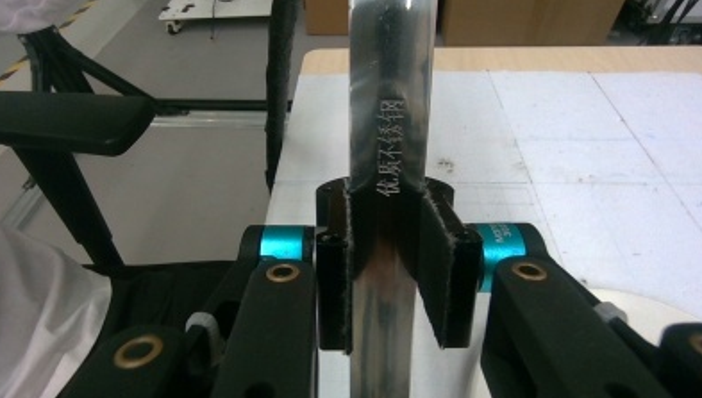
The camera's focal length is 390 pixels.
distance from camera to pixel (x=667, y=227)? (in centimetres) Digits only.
33.7

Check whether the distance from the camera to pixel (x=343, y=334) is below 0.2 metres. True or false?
true

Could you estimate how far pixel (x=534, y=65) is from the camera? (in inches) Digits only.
20.6

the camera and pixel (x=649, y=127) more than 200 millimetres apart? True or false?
true

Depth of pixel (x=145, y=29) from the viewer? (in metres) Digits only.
2.026

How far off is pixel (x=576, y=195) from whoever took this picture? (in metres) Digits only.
0.362

